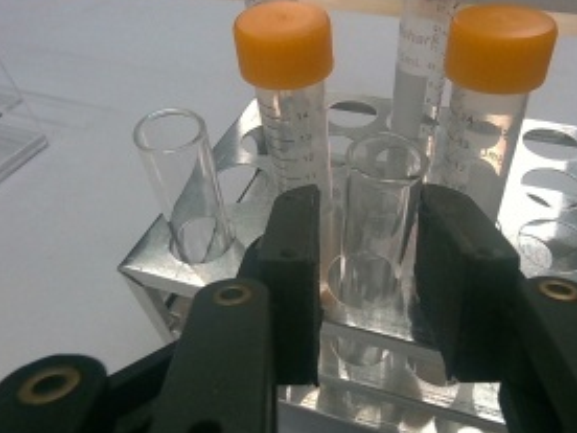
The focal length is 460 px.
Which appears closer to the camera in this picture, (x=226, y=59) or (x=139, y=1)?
(x=226, y=59)

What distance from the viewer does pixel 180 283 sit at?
0.12 metres

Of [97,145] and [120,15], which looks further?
[120,15]

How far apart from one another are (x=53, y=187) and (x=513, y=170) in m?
0.24

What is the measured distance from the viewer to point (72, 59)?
0.39m

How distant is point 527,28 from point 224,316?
76 millimetres

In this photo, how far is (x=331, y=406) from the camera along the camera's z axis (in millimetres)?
151

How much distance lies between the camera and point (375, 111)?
0.17 meters

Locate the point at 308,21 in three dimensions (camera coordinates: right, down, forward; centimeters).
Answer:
(0.4, -4.0, 9.4)

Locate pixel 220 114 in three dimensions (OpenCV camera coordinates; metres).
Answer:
(-0.044, -0.068, 0.311)

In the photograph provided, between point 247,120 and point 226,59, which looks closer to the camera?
point 247,120

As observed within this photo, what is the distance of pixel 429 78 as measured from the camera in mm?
136

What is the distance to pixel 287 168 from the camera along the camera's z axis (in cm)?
10.5

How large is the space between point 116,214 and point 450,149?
0.20 meters

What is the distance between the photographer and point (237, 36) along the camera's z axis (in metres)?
0.10

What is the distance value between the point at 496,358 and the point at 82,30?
456 millimetres

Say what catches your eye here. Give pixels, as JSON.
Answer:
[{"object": "uncapped clear tube", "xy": [379, 216]}]

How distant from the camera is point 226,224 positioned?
0.12 meters
